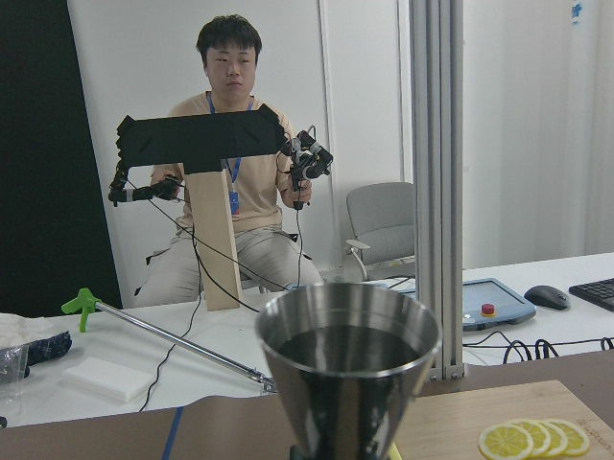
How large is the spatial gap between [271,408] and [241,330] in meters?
0.512

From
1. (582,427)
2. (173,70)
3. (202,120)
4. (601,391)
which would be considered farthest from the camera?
(173,70)

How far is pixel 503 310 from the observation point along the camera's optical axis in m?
1.048

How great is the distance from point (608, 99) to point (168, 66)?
221.6 cm

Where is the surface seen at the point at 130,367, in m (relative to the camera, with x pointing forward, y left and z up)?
(1.009, 0.399, -0.306)

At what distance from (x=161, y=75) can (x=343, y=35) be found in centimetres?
98.9

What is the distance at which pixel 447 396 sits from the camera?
24.06 inches

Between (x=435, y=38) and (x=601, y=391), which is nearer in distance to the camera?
(x=435, y=38)

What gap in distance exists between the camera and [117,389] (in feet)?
2.901

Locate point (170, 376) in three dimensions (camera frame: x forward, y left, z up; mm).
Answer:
(958, 295, -309)

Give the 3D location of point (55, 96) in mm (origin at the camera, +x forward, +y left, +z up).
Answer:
(2206, 1251, 676)

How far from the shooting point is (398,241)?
2475mm

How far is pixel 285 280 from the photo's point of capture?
4.801 ft

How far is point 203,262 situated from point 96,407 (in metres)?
0.474

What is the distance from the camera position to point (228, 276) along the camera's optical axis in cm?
126.2

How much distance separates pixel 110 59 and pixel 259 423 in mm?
2223

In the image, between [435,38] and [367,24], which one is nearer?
[435,38]

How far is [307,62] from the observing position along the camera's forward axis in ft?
7.899

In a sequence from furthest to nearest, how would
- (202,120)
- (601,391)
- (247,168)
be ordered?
(247,168) → (202,120) → (601,391)

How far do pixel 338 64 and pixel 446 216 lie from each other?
79.73 inches

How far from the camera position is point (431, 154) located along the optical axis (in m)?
0.594

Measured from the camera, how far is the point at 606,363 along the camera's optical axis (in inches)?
26.59

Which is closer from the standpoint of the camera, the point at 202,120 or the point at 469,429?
the point at 469,429
